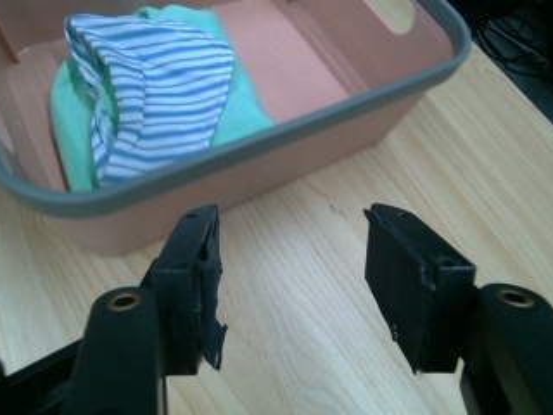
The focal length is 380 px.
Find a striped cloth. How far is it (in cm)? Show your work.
Position in the image: (154, 64)
Endpoints: (94, 99), (231, 68)
Span in the image = sqrt((231 - 94)^2 + (99 - 68)^2) = 140 px
Actual span ≈ 8.9 cm
Distance = focal length * actual span / span in the image = 380 * 8.9 / 140 = 24.2 cm
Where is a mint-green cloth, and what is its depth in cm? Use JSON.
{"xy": [242, 118], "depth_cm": 24.0}
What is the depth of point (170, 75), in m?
0.248
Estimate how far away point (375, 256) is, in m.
0.096
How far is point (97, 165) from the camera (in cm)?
21.9
